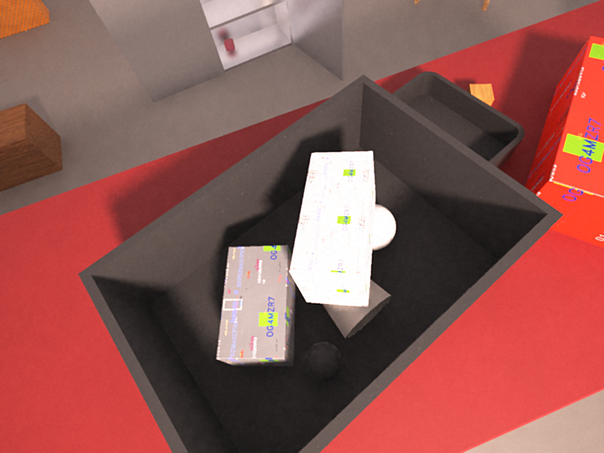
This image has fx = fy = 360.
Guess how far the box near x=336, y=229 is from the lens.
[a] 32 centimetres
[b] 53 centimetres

a

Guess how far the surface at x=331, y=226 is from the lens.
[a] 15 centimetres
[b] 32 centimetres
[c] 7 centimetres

b

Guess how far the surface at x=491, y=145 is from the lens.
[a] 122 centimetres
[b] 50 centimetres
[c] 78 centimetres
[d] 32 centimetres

b

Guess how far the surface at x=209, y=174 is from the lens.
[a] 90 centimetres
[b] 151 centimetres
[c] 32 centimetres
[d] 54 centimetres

d

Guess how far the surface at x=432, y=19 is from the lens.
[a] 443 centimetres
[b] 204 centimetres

b

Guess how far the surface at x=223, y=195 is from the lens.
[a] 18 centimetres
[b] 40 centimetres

b

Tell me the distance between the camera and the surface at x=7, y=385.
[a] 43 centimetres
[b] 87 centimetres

a

